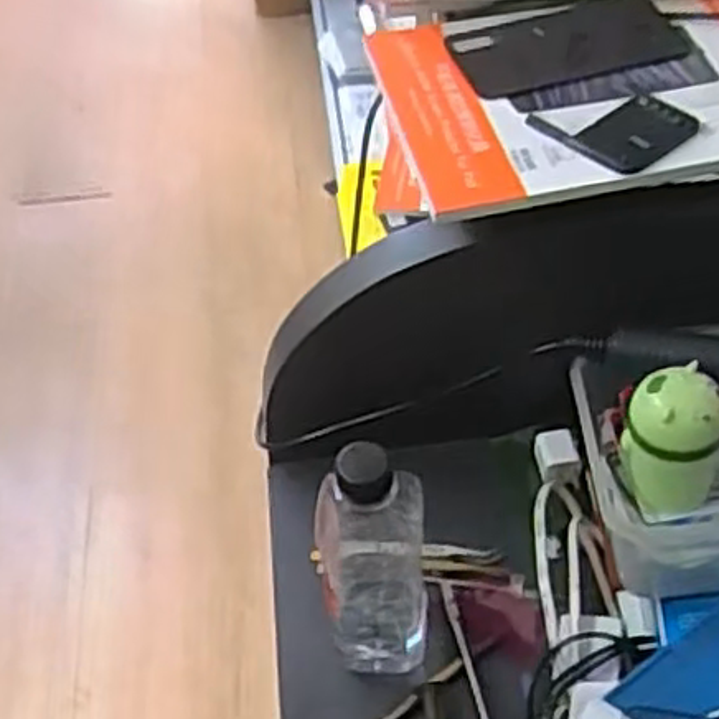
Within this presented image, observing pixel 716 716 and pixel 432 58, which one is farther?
pixel 432 58

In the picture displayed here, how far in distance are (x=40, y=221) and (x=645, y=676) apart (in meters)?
1.86

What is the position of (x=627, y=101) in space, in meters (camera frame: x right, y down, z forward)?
(0.165, -0.159, 0.646)

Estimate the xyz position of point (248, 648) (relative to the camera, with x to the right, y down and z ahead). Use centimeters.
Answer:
(-15.9, 41.7, 154.8)

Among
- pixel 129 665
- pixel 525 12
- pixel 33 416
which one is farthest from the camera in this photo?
pixel 33 416

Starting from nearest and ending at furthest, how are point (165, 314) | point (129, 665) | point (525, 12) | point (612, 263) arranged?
point (612, 263)
point (525, 12)
point (129, 665)
point (165, 314)

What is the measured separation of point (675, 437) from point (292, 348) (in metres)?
0.26

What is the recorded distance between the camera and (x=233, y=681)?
1.53 meters

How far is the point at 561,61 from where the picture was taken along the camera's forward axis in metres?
0.69

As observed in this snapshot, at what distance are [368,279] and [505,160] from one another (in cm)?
11.3

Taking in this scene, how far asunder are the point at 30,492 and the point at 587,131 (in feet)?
4.43

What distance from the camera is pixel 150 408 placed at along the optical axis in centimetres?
190.8

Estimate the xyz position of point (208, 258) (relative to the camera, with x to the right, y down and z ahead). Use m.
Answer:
(-0.303, -0.205, 2.182)

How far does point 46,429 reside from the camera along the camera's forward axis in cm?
185.8

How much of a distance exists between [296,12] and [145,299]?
862 mm

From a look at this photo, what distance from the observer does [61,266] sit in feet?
7.00

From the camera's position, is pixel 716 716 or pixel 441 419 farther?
pixel 441 419

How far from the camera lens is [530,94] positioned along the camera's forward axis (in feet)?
2.18

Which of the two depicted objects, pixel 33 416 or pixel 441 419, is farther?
pixel 33 416

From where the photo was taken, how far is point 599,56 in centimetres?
68.5

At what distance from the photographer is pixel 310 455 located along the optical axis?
2.509ft

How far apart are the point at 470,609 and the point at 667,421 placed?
8.17 inches

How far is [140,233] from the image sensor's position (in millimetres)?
2204
